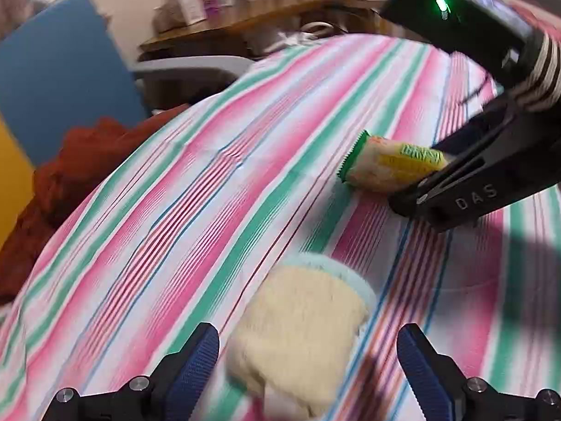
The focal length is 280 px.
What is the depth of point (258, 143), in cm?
24.9
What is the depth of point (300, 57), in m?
0.372
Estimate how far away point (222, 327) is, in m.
0.158
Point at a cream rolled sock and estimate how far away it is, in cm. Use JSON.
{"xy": [299, 341], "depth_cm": 11.1}
